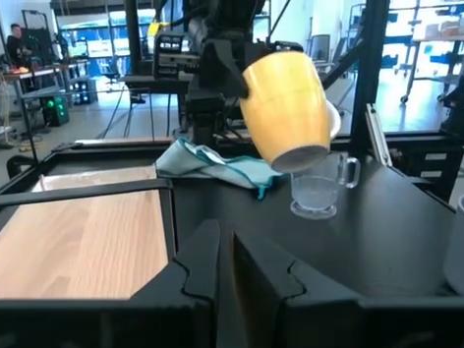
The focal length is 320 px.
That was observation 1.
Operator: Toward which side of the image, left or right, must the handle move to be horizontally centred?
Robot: left
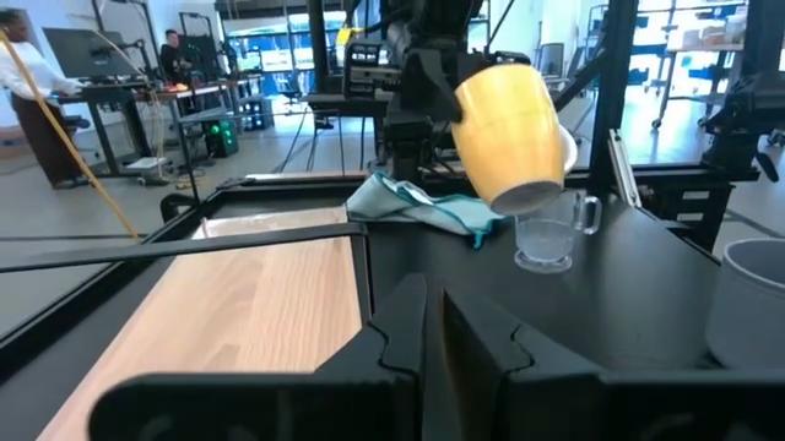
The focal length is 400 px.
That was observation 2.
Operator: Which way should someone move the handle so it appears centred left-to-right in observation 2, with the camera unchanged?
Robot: left
